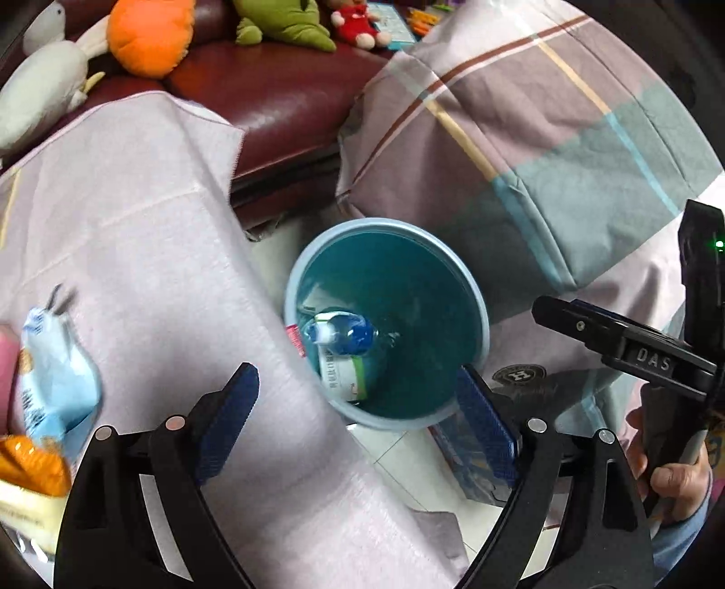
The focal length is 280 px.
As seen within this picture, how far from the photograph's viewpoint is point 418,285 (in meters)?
0.388

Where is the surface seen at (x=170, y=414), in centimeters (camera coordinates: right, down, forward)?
(-11.2, 7.3, 13.1)

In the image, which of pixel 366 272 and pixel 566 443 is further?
pixel 366 272

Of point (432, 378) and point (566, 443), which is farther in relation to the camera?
point (432, 378)

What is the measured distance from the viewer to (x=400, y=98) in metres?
0.291

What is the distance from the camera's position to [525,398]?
14.18 inches

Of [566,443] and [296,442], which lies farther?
[296,442]

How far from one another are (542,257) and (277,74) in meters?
0.575

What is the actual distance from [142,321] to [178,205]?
9.9cm

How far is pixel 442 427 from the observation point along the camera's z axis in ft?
2.001

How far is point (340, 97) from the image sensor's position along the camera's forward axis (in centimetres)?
44.8

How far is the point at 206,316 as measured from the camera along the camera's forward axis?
0.162 meters

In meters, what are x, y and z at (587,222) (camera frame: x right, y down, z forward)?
(0.258, -0.080, 0.221)

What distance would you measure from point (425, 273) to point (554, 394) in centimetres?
26.6

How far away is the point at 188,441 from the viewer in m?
0.063

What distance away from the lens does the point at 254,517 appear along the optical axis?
0.121 meters

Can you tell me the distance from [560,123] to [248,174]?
0.466 m

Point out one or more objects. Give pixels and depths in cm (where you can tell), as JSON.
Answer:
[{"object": "light-blue snack wrapper", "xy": [54, 367]}, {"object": "pink cloth", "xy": [150, 253], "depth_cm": 16.3}, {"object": "orange packet", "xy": [27, 466]}]
